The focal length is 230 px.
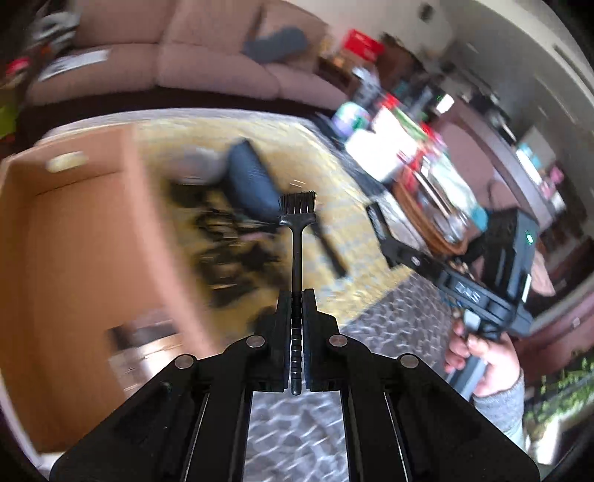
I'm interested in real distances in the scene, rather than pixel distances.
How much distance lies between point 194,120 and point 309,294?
515 mm

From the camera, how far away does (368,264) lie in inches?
17.78

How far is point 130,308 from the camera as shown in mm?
208

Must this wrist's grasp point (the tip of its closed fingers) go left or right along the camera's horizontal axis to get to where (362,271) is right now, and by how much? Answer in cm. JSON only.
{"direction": "right", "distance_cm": 13.1}

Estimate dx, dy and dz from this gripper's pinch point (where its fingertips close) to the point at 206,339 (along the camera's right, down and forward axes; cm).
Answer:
(-7.2, 4.6, 3.4)

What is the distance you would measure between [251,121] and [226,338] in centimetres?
53.6

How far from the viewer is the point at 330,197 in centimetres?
51.8

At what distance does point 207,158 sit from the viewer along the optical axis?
32.0cm

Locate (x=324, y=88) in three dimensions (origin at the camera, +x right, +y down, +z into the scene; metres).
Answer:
(0.177, -0.930, 1.182)

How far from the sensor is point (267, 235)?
0.356 m

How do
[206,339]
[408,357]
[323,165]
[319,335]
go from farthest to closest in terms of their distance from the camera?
[323,165]
[206,339]
[319,335]
[408,357]

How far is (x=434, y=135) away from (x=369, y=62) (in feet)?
5.250

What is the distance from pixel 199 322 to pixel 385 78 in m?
2.458

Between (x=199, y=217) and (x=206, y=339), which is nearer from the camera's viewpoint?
(x=206, y=339)

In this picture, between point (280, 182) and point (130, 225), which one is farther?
point (280, 182)

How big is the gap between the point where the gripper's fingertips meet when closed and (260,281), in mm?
190

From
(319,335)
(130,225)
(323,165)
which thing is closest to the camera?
(319,335)

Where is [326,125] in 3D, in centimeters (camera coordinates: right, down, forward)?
(11.2, -41.1, 74.4)

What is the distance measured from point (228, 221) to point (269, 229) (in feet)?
0.219

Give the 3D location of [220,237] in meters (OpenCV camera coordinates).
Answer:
(-0.108, -0.004, 0.319)

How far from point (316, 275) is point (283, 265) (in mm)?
63

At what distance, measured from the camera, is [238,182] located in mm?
325

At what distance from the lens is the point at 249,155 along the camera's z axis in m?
0.325

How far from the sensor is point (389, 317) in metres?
0.397

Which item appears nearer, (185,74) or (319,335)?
(319,335)

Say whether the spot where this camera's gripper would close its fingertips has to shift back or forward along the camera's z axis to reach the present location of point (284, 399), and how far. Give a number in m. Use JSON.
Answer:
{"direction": "forward", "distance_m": 0.105}

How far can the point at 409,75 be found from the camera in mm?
1713
